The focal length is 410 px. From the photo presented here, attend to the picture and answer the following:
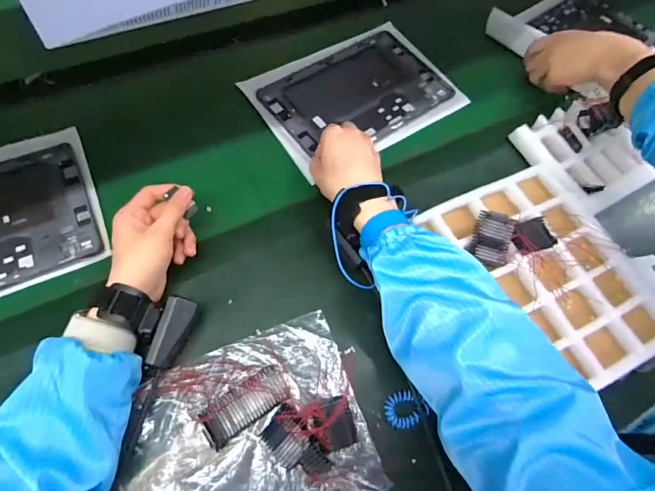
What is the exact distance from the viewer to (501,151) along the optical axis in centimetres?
56.8

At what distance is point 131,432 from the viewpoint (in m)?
0.380

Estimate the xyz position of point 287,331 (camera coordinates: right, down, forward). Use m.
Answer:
(-0.044, 0.094, 0.443)

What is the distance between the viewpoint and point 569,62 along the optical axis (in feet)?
1.838

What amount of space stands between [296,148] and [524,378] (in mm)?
387

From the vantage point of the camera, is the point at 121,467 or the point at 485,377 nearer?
the point at 485,377

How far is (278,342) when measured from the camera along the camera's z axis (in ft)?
1.435

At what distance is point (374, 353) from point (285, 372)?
95 mm

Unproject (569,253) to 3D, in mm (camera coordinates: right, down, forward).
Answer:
(289, 9, 487)

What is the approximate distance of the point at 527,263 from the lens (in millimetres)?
469

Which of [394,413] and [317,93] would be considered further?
[317,93]

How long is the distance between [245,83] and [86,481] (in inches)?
19.99

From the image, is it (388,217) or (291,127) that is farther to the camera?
(291,127)

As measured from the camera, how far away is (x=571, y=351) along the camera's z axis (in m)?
0.444

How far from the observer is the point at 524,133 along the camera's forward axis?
571 millimetres

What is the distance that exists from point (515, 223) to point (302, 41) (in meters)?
0.444

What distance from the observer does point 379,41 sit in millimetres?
658

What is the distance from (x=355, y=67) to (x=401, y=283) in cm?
40.1

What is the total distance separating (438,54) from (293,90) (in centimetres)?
26.2

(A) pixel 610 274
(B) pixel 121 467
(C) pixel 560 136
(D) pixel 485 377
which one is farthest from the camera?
(C) pixel 560 136

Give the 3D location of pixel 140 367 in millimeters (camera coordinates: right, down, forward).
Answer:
(-178, 116, 389)

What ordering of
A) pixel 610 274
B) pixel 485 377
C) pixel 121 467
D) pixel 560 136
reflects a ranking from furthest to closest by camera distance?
pixel 560 136, pixel 610 274, pixel 121 467, pixel 485 377

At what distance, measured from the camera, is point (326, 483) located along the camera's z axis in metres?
0.385
